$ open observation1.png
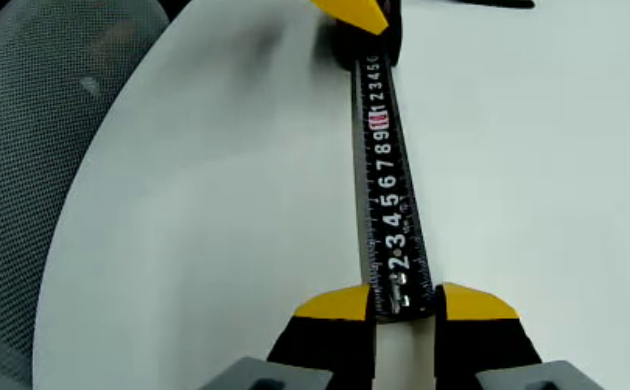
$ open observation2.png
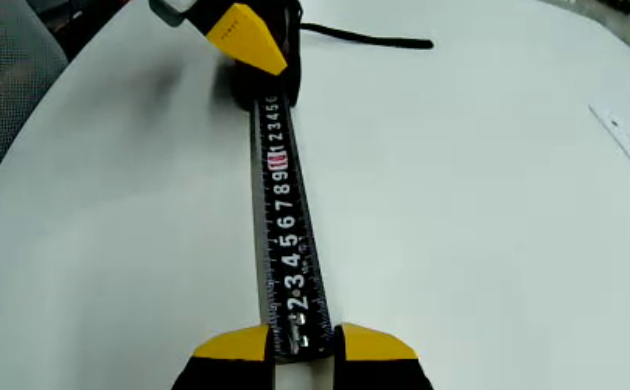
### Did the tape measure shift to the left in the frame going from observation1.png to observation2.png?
yes

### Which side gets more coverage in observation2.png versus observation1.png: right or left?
right

